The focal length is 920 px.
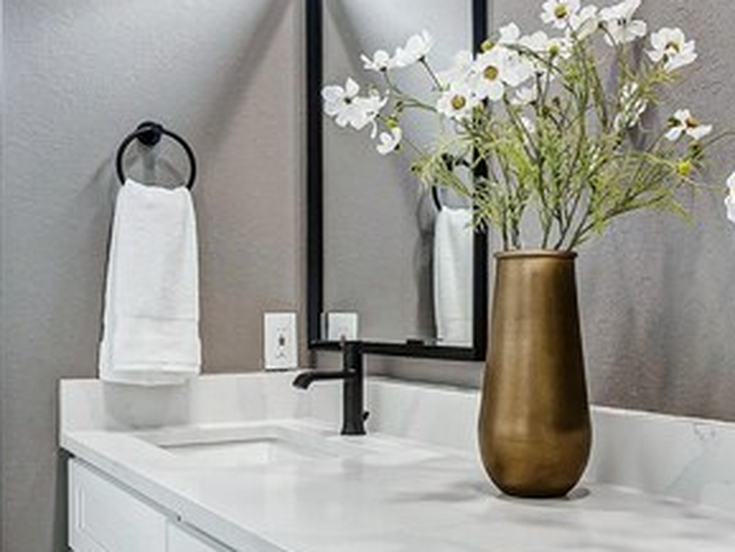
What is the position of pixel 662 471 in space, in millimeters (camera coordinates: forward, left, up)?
(1133, -370, -246)

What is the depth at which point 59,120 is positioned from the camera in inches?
69.0

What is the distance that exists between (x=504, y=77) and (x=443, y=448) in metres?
0.67

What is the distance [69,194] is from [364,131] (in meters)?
0.58

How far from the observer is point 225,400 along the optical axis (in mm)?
1872

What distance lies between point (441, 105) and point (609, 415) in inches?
18.4

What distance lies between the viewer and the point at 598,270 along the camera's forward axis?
4.32ft

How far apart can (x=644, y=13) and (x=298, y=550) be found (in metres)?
0.87

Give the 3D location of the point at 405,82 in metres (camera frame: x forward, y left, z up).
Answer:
(1.76, -0.07, 0.36)

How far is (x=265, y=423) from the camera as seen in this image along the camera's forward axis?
1.88m

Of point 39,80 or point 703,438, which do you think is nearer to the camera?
point 703,438

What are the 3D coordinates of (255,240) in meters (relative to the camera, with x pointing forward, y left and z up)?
(1.94, 0.24, 0.07)

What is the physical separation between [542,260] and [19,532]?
1.14m

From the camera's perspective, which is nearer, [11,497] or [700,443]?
[700,443]

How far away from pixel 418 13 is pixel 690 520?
1.09 meters

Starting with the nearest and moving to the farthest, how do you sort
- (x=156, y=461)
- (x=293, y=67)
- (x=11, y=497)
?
(x=156, y=461) < (x=11, y=497) < (x=293, y=67)

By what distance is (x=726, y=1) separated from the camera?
1150mm

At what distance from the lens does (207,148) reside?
190cm

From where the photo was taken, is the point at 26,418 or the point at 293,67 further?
the point at 293,67

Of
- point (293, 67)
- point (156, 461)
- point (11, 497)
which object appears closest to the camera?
point (156, 461)

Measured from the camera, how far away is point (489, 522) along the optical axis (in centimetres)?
98

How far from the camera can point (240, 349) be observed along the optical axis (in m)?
1.91

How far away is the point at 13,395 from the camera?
1686 millimetres
